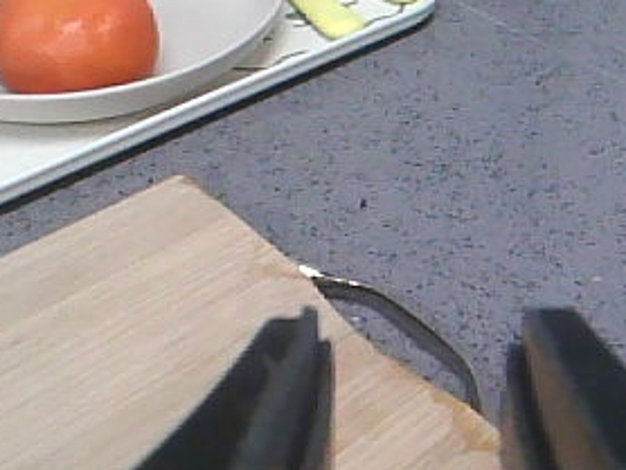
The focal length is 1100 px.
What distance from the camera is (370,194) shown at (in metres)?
0.456

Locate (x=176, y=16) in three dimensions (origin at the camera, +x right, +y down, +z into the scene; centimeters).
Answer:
(-7.1, -11.3, 57.4)

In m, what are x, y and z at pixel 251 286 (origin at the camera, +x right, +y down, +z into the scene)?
(-0.021, 0.018, 0.394)

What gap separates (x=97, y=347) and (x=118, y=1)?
0.170m

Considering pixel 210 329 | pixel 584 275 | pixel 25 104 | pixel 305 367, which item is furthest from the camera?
pixel 25 104

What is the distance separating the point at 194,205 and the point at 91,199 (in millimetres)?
56

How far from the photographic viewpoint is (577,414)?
9.5 cm

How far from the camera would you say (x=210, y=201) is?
43.3 centimetres

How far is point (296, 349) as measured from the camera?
0.364 feet

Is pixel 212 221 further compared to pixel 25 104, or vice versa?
pixel 25 104

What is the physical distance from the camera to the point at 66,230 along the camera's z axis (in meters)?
0.423

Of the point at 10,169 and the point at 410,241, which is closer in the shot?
the point at 410,241

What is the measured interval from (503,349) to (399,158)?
119mm

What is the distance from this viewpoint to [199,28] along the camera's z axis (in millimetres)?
565

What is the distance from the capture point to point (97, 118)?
487 mm

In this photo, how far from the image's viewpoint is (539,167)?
1.523ft

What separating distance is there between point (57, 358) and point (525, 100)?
24.5 centimetres

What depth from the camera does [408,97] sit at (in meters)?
0.510

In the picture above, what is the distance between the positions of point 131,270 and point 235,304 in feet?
0.141

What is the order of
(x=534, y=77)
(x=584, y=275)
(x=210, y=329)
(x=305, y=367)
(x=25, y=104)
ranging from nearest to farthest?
(x=305, y=367)
(x=210, y=329)
(x=584, y=275)
(x=25, y=104)
(x=534, y=77)

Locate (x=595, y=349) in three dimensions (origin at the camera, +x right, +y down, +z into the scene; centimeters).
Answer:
(2.7, 1.1, 10.6)

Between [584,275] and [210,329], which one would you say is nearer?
[210,329]

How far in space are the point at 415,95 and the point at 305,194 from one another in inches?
3.46
